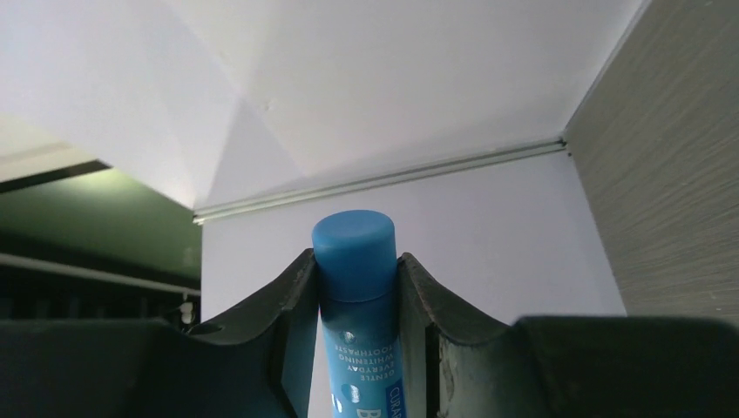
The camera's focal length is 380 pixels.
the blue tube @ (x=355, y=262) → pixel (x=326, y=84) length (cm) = 54
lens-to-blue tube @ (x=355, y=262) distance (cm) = 12
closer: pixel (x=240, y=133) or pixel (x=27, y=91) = pixel (x=27, y=91)
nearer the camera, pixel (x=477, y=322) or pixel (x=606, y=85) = pixel (x=477, y=322)
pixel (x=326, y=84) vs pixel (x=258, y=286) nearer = pixel (x=326, y=84)
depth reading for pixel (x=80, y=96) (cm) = 56
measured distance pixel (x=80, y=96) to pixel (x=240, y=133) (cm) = 24
